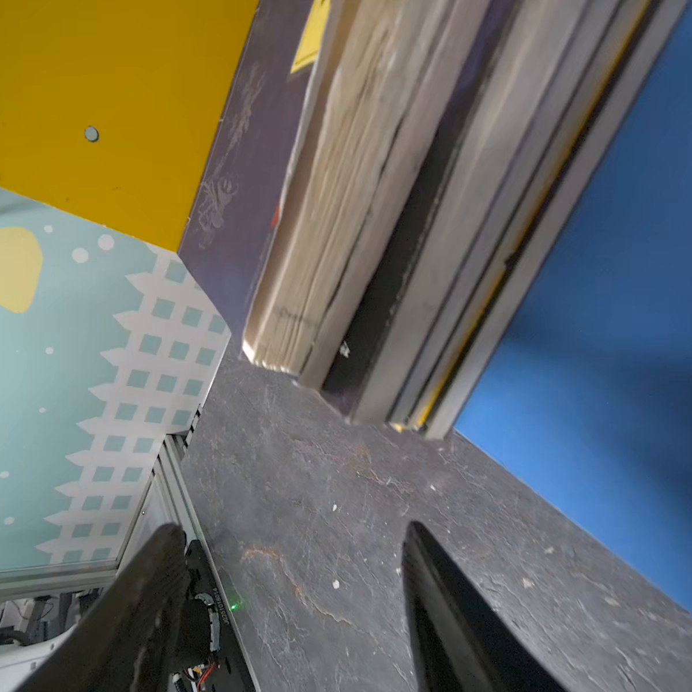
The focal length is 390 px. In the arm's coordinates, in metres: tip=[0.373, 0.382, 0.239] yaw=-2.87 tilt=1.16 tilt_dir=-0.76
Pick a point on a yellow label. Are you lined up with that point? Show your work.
Yellow label: at (301, 59)
Spot straight below the gripper: (576, 535)
Offset right in the picture: about 0.023 m (as if seen from straight overhead; perspective puts the point's pixel left of the landing spot)
Offset up in the picture: about 0.141 m
Picture right, in the arm's axes = (cos(yaw), sin(yaw)) = (cos(-2.87), sin(-2.87)) = (-0.963, -0.268)
Picture up, in the arm's axes = (-sin(yaw), cos(yaw)) = (0.268, -0.963)
Move = offset right * picture right + offset up * picture up = 0.023 * (-0.963, -0.268) + 0.141 * (0.268, -0.963) = (0.016, -0.142) m
Target = tip + move = (0.373, 0.382) + (0.016, -0.142) = (0.389, 0.240) m
Length of the move = sqrt(0.016^2 + (-0.142)^2) = 0.143 m
Lined up (within 0.02 m)? 0.143 >= 0.02, so no
